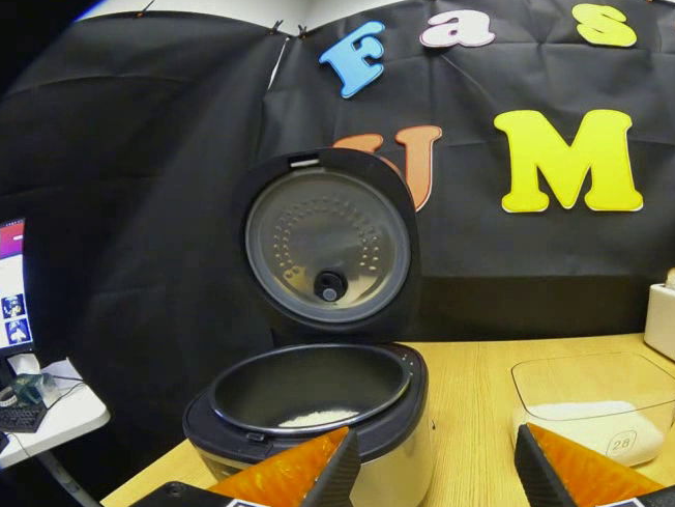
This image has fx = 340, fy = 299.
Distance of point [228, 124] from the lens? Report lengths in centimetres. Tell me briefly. Looking through the camera, point [228, 124] is about 96.9 cm away.
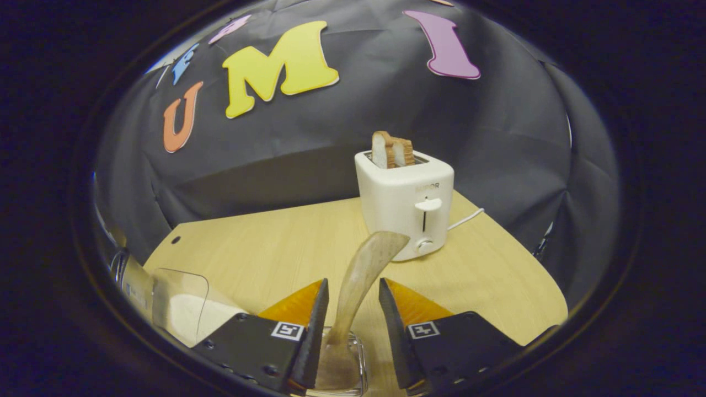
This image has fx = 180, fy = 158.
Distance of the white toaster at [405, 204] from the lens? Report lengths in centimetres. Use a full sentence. Looking through the camera, the white toaster at [405, 204] is about 22.7 cm away.
